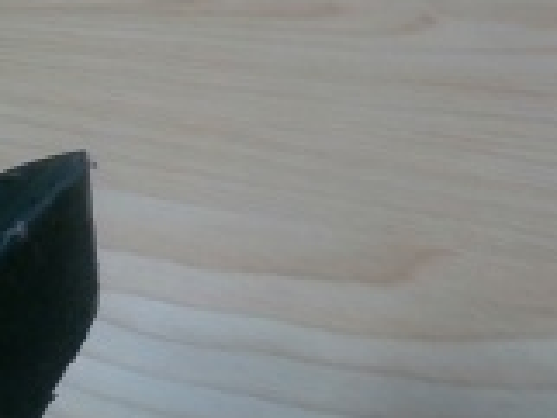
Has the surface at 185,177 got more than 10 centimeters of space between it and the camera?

Yes.

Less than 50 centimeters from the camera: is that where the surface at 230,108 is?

Yes.

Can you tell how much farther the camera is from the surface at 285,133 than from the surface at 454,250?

Around 3.2 centimeters, I think.

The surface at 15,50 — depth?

I'd estimate 25.9 centimeters.

